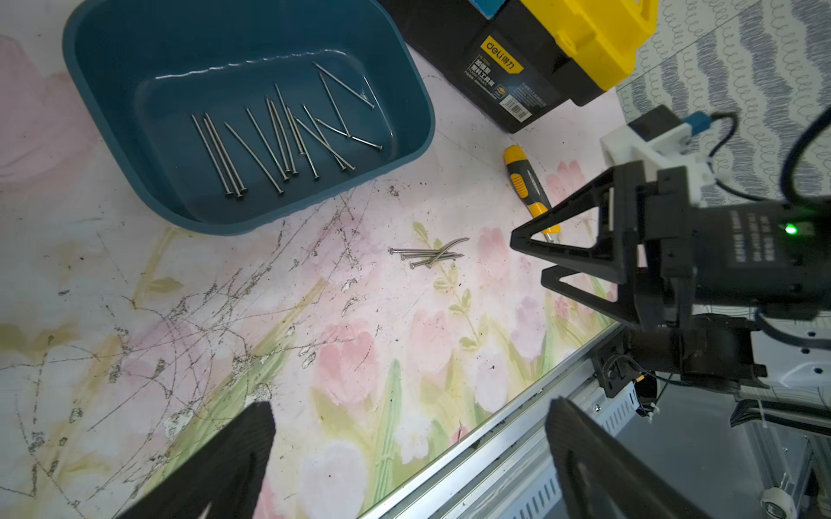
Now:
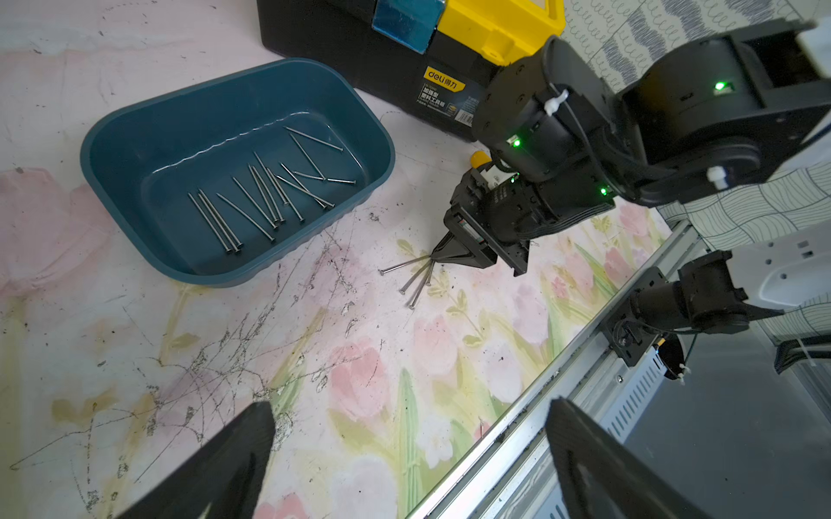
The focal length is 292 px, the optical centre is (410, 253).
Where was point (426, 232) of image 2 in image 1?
[444, 220]
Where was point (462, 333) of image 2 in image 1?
[459, 334]
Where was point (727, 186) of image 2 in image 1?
moved
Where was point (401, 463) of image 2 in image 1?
[376, 454]
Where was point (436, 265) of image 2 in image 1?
[448, 258]
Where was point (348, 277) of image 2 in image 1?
[355, 251]
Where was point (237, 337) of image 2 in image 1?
[225, 293]
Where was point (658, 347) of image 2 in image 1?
[636, 382]
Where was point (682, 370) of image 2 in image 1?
[652, 409]
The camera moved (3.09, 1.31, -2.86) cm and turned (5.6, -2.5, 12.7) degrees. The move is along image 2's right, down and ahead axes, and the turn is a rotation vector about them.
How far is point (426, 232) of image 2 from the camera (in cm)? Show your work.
Match in image 1: (444, 220)
Lens distortion: small
Corrected for the turn = (444, 220) rotated by (-5.6, 2.5, -12.7) degrees = (452, 240)
Disparity in x = 452 − 426 = 26 px
Pixels from centre = 452 − 410 = 42 px
Depth = (focal length × move right − pixels from centre × move ahead) / disparity = (292 × 3.09 − 42 × (-2.86)) / 26 = (902.28 − (-120.12)) / 26 = 1022.4 / 26 = 39.3 cm
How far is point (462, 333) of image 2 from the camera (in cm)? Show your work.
Match in image 1: (459, 334)
Lens distortion: small
Corrected for the turn = (459, 334) rotated by (-5.6, 2.5, -12.7) degrees = (494, 351)
Disparity in x = 494 − 462 = 32 px
Pixels from centre = 494 − 410 = 84 px
Depth = (focal length × move right − pixels from centre × move ahead) / disparity = (292 × 3.09 − 84 × (-2.86)) / 32 = (902.28 − (-240.24)) / 32 = 1142.52 / 32 = 35.7 cm
